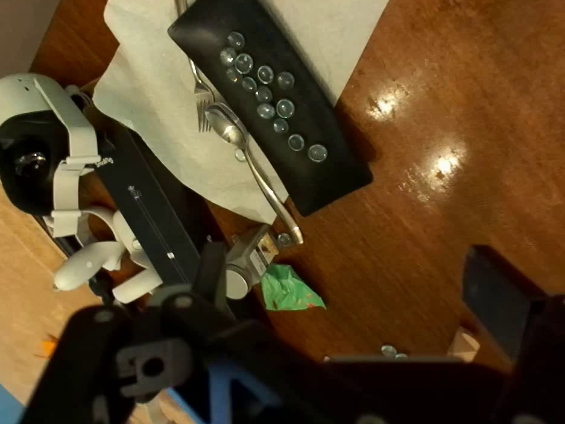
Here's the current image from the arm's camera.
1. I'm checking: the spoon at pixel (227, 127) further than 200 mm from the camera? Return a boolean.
True
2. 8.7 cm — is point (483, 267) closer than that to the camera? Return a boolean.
False
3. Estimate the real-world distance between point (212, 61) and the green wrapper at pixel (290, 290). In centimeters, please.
I'd say 30.4 cm.
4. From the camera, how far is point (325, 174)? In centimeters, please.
Close to 50.1 cm.
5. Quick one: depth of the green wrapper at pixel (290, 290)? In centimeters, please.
The depth is 59.2 cm.
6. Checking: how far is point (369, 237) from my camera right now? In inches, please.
The depth is 21.5 in.
